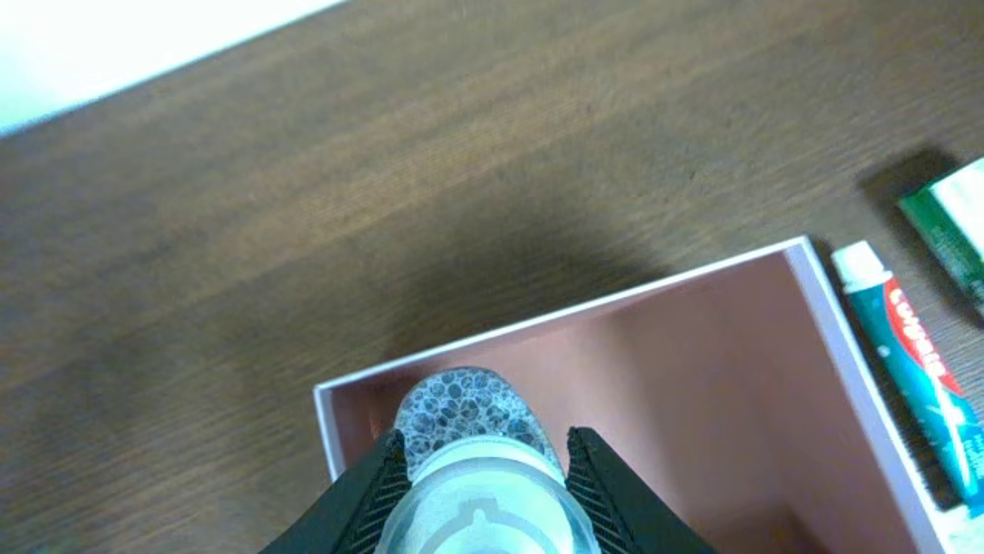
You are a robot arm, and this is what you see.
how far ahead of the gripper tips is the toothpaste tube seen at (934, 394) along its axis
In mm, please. 127 millimetres
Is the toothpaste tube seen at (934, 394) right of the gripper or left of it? Right
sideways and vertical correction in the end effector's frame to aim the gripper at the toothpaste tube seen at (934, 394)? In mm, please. Right: 222 millimetres / down: 90 millimetres
